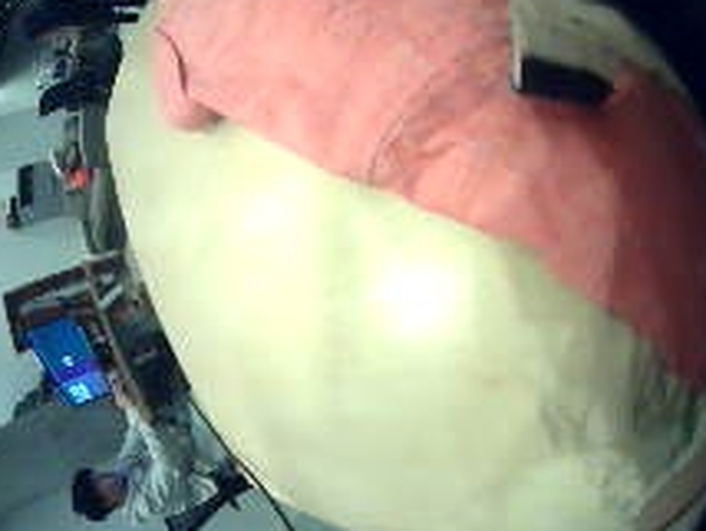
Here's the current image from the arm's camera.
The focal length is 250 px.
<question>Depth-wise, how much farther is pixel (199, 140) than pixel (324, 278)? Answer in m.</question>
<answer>0.031</answer>
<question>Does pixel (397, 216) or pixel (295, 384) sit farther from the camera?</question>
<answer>pixel (295, 384)</answer>
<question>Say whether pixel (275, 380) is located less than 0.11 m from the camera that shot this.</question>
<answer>Nope</answer>
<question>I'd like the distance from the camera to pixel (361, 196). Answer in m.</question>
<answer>0.106</answer>
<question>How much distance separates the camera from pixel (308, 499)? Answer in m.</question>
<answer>0.190</answer>
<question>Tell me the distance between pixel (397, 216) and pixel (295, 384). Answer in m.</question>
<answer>0.128</answer>
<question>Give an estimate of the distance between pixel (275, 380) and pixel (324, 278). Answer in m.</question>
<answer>0.100</answer>
